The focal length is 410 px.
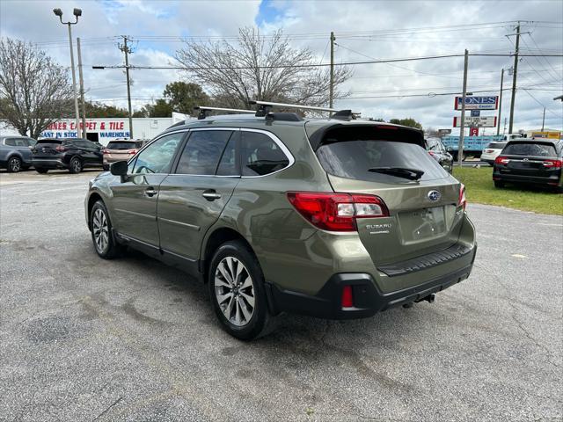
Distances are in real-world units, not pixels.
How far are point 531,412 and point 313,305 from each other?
4.57 feet

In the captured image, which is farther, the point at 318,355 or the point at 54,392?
the point at 318,355

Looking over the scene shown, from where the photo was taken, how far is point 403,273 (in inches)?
109

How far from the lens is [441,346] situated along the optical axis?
3.20 m

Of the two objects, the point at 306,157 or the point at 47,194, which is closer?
the point at 306,157

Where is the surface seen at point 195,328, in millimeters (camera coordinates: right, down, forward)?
(-710, 972, 3426)

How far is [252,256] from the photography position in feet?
9.95

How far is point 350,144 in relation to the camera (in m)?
2.97

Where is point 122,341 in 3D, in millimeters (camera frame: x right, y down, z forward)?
(-1219, 1003, 3176)

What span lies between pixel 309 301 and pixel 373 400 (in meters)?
0.70

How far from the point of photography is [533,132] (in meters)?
72.8

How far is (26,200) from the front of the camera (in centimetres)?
1087

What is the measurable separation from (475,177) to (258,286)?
55.0 feet

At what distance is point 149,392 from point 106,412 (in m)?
0.27

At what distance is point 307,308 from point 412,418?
86cm

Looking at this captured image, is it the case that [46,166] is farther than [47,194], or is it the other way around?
[46,166]

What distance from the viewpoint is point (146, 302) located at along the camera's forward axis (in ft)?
13.0

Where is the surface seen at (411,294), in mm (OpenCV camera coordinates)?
(882, 571, 2812)

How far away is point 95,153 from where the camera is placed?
69.6 feet

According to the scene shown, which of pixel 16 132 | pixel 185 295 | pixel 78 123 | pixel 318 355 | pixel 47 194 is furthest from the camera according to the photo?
pixel 16 132

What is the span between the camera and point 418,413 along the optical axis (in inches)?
94.1

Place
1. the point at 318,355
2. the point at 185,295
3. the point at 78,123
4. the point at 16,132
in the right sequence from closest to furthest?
the point at 318,355 → the point at 185,295 → the point at 78,123 → the point at 16,132

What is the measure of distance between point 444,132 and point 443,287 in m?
53.2
